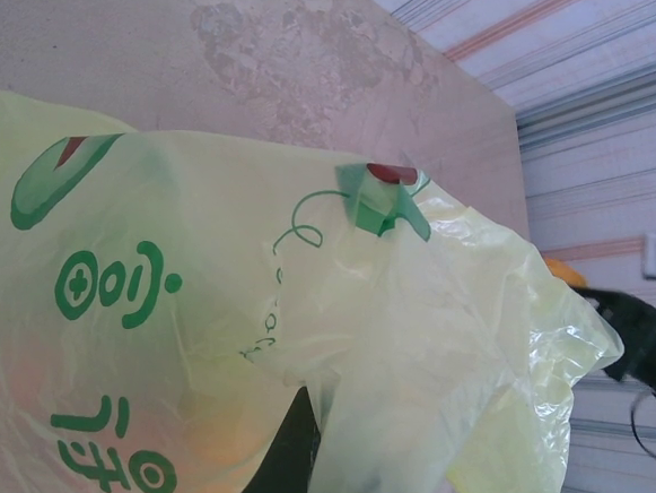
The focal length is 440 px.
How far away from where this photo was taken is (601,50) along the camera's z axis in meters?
0.658

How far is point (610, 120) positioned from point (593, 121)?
25 millimetres

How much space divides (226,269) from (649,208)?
80.1 centimetres

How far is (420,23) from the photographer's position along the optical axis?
0.581 metres

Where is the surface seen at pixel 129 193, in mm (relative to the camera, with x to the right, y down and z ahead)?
(-62, -16, 136)

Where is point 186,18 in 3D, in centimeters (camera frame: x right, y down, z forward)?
(-11.0, -17.6, 33.8)

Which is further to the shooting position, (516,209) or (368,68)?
(516,209)

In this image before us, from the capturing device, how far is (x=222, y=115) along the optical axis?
34.9 cm

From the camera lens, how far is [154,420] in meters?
0.125

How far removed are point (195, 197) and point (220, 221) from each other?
0.011 metres

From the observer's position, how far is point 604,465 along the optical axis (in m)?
0.720

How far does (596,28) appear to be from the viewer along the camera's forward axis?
23.97 inches

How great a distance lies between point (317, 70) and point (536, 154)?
22.13 inches

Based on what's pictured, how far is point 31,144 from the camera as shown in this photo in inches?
9.33

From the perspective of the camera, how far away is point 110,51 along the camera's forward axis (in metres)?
0.290

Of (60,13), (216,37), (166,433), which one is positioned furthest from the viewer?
(216,37)

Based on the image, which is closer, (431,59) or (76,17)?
(76,17)

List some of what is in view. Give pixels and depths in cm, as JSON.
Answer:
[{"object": "flimsy plastic bag", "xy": [184, 268], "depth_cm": 12.3}]
